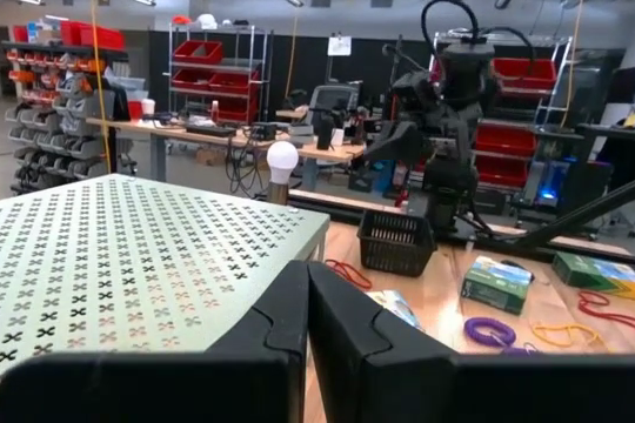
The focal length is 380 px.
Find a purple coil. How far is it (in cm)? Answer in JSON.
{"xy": [502, 333], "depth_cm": 44.1}
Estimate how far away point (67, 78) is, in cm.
258.8
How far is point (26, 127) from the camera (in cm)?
290.5
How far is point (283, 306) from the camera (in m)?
0.076
